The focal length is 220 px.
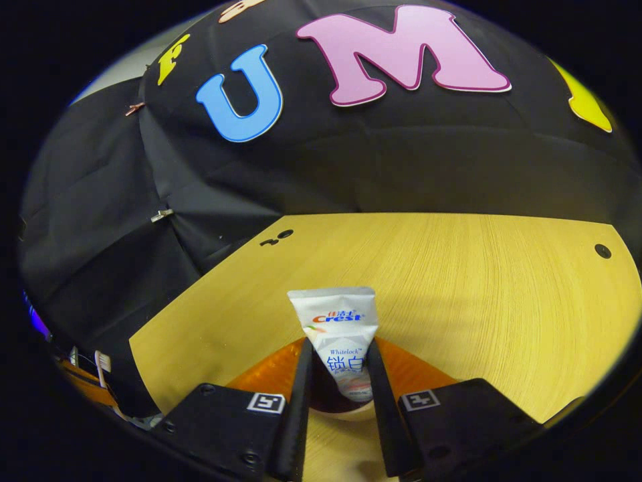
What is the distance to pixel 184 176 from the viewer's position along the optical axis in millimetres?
744

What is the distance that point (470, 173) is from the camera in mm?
360

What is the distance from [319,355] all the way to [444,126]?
0.462 meters

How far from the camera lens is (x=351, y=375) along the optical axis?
0.346 ft

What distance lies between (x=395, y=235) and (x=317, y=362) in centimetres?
37.0

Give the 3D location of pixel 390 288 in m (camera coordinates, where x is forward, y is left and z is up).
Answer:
(0.301, -0.103, -0.080)

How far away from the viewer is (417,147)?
1.257 ft

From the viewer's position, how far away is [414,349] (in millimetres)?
195

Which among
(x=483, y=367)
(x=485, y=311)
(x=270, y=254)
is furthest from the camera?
(x=270, y=254)

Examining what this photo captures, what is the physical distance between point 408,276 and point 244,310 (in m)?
0.298

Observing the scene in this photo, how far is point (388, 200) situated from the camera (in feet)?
1.739

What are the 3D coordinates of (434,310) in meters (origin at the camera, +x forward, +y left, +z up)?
(0.234, -0.145, -0.100)

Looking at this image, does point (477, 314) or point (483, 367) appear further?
point (477, 314)

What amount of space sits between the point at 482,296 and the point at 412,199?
1.116ft

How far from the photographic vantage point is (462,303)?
0.730 ft

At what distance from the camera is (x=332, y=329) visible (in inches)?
4.75

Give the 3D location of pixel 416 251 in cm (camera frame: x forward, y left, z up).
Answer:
(35.9, -17.2, -2.1)

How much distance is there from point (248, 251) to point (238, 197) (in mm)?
290

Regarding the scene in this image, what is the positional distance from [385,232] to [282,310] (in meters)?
0.284

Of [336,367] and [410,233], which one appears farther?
[410,233]

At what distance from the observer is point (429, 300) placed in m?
0.252

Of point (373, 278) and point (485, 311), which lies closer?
point (485, 311)

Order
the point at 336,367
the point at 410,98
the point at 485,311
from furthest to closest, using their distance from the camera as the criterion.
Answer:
the point at 410,98 > the point at 485,311 > the point at 336,367
